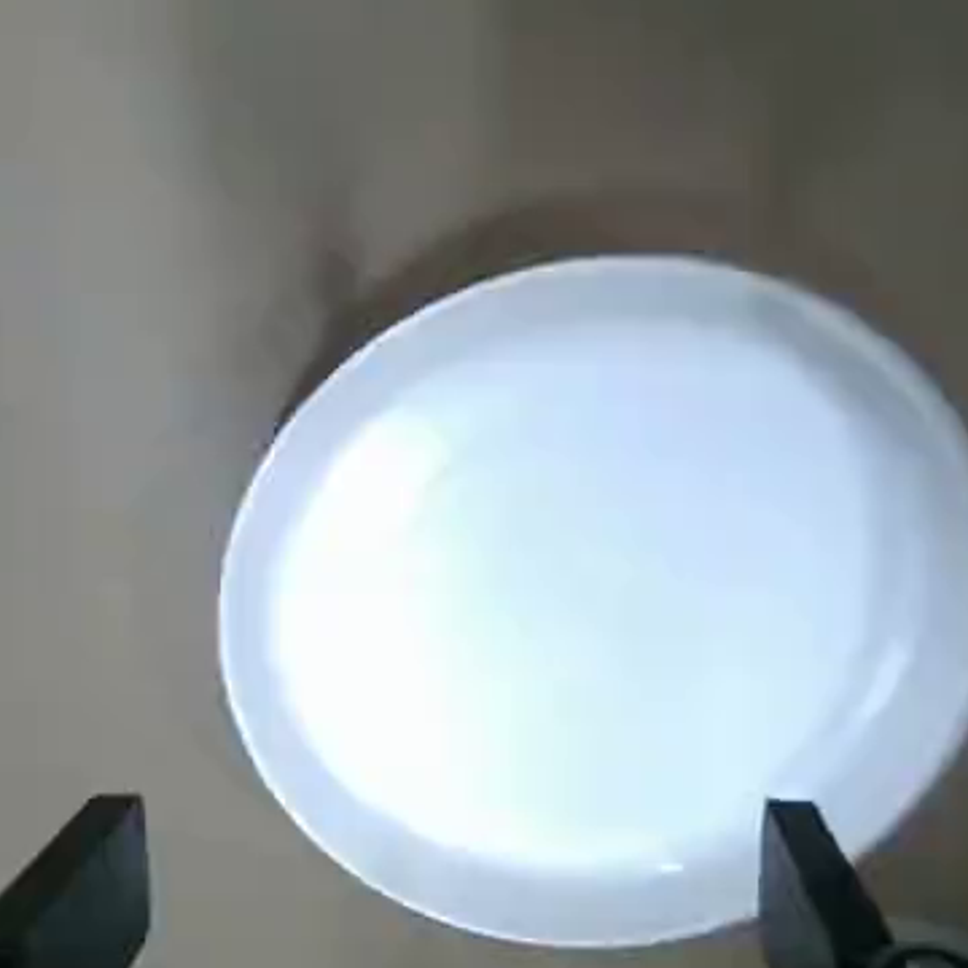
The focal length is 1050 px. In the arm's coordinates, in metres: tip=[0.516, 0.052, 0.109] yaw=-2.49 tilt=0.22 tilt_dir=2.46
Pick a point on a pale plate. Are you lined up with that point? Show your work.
Pale plate: at (611, 600)
Spot straight below the gripper: (467, 539)
Gap right in the image: about 0.036 m
Gap up in the image: about -0.019 m
Image right, in the arm's axes = (cos(yaw), sin(yaw)) = (cos(-2.49), sin(-2.49)) = (-0.795, -0.606)
Image up, in the arm's axes = (-sin(yaw), cos(yaw)) = (0.606, -0.795)
Move = gap right * image right + gap up * image up = 0.036 * (-0.795, -0.606) + (-0.019) * (0.606, -0.795) = (-0.040, -0.007) m
New position = tip + move = (0.516, 0.052) + (-0.040, -0.007) = (0.476, 0.045) m
Distance to move = sqrt((-0.040)^2 + (-0.007)^2) = 0.041 m
Lined up (within 0.02 m)? 0.041 >= 0.02, so no
